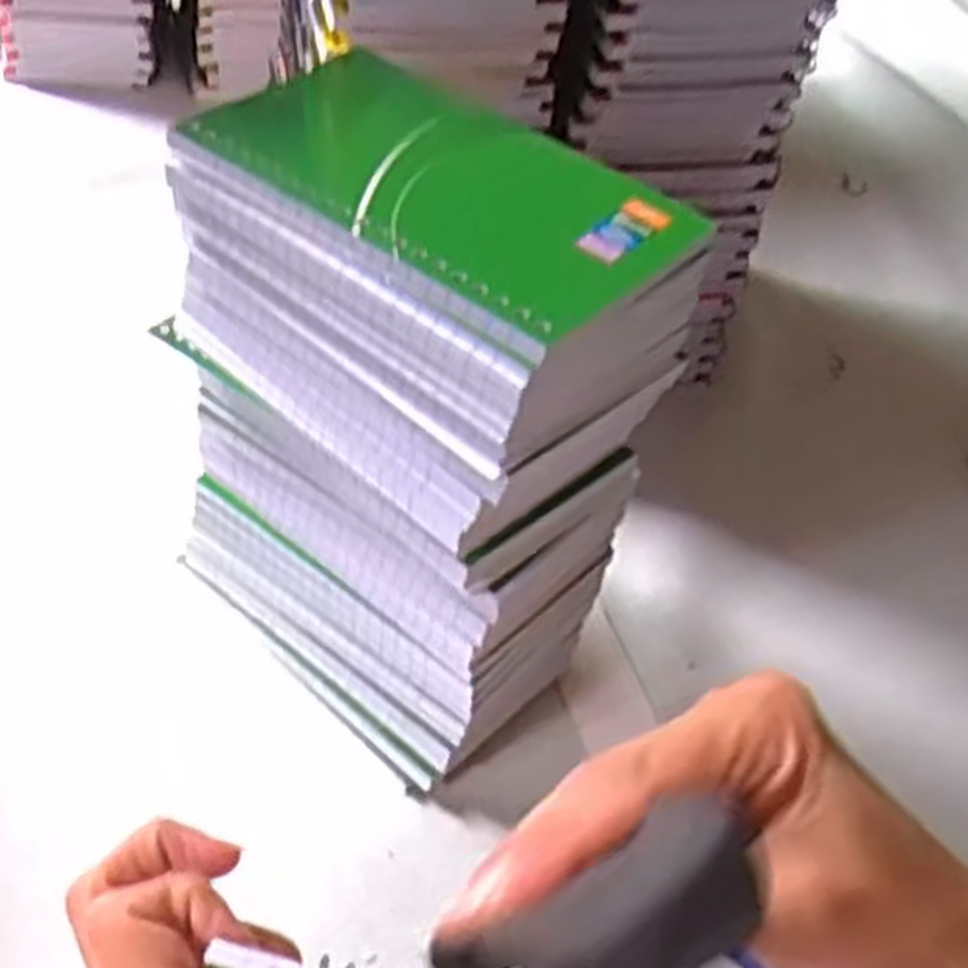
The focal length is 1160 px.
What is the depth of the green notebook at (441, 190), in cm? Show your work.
Opposite edges: (171, 133), (710, 247)
Actual size: about 14.9 cm
Size in pixels = sqrt((710 - 171)^2 + (247 - 133)^2) = 551 px
Distance = focal length * actual size / size in pixels = 1160 * 14.9 / 551 = 31.4 cm
